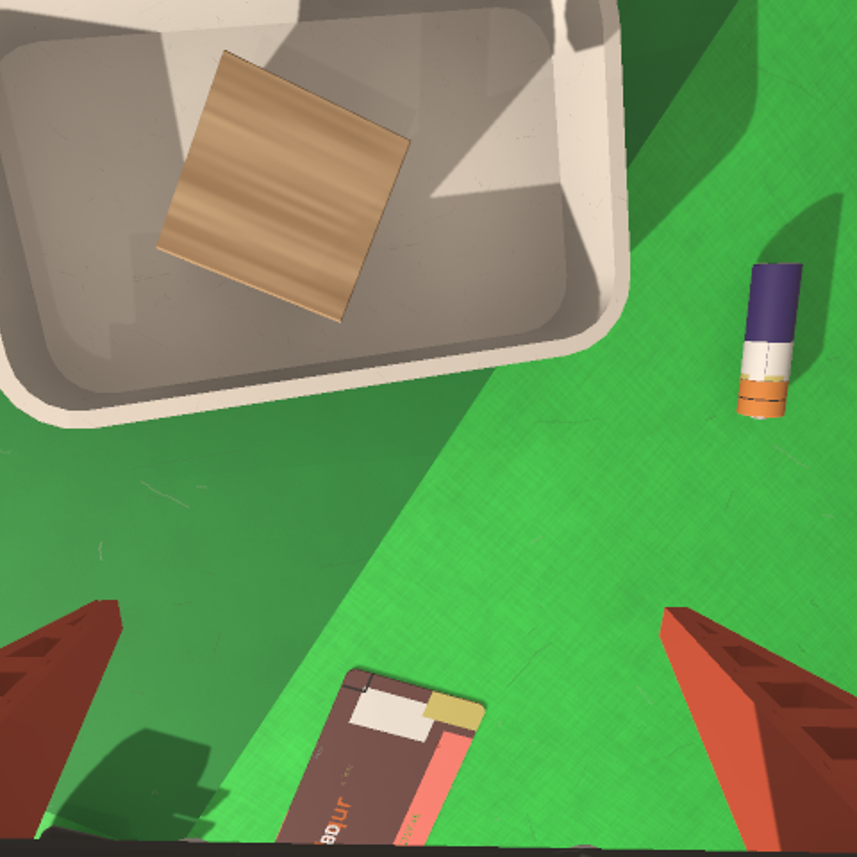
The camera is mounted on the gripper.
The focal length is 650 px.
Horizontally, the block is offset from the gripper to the left.
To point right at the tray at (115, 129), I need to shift seventy-five millimetres to the left and eighty-four millimetres up.
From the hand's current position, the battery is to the right.
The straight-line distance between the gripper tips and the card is one hundred forty-three millimetres.
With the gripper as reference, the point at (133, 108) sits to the left.
